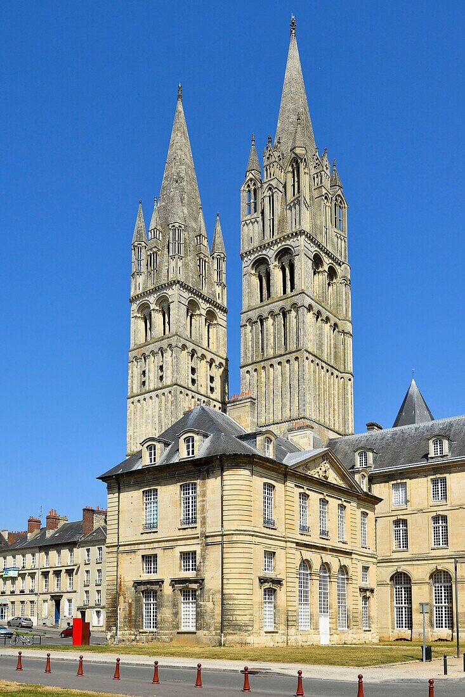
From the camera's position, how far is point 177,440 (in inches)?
1639

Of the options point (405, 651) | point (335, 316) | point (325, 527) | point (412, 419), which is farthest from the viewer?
point (335, 316)

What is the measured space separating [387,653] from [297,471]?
34.3ft

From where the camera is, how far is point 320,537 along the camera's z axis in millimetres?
42688

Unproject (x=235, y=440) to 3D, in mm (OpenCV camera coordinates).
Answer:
(146, 4259, 39062)

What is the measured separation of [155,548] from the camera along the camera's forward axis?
39.2 metres

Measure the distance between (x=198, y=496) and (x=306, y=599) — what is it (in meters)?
7.95

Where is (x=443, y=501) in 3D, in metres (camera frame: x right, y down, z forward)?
(12.76, 9.28, 51.28)

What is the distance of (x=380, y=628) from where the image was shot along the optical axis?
51906mm

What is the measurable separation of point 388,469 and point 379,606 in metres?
8.46

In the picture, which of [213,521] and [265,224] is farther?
[265,224]

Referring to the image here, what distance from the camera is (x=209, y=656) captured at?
1180 inches

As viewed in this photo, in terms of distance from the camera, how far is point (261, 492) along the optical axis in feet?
125

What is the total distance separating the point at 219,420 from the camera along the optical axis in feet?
140

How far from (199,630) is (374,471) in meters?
21.6

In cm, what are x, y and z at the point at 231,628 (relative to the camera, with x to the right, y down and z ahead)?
(-5, 1175, 3553)

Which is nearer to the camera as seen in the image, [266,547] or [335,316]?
[266,547]

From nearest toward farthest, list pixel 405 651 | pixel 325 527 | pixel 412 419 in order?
1. pixel 405 651
2. pixel 325 527
3. pixel 412 419

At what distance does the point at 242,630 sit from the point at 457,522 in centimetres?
1981

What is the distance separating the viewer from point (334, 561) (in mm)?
43781

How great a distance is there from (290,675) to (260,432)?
17.5 metres

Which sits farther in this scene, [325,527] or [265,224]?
[265,224]

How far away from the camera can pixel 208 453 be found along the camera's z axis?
38.3 m
